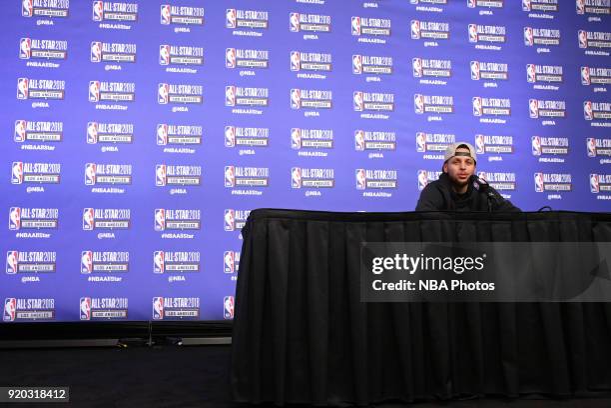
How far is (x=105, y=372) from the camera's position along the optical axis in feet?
9.04

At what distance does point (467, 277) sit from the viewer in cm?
201

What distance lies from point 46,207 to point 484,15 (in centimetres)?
406

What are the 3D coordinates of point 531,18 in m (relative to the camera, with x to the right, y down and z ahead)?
(2.06, -1.69, 4.44)

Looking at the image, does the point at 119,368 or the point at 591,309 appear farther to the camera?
the point at 119,368

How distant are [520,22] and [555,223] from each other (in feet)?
9.91

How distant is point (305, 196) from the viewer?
401 cm

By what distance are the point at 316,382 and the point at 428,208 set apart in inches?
48.7

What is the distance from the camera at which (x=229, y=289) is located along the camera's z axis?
389 cm

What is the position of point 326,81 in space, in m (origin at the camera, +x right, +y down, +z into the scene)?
(0.18, -1.04, 4.15)

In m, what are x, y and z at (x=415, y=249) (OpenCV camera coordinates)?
(0.46, 0.19, 2.01)

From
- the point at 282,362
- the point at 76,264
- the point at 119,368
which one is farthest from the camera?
the point at 76,264

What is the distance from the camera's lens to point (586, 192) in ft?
14.2

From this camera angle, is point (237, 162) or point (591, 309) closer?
point (591, 309)

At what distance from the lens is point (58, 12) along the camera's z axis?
3.96 metres

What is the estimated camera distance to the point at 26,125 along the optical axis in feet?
12.5

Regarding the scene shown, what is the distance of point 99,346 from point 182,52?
2.42 meters

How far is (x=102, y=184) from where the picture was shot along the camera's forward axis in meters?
3.83

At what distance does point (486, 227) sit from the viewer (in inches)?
81.7

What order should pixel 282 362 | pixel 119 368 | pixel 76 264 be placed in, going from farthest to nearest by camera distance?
pixel 76 264
pixel 119 368
pixel 282 362

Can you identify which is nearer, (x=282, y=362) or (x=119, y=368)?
(x=282, y=362)

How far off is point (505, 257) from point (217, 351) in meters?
2.29

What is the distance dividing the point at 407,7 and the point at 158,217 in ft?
9.27
